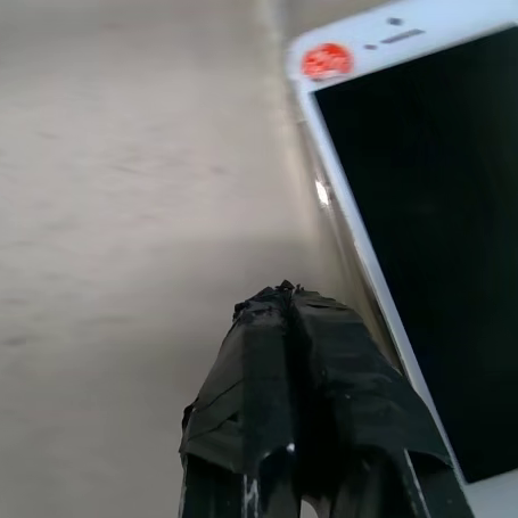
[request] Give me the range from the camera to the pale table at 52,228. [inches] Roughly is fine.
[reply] 4 inches
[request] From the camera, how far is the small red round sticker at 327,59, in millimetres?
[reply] 111 millimetres
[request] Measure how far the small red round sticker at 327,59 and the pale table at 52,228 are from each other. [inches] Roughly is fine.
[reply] 3 inches
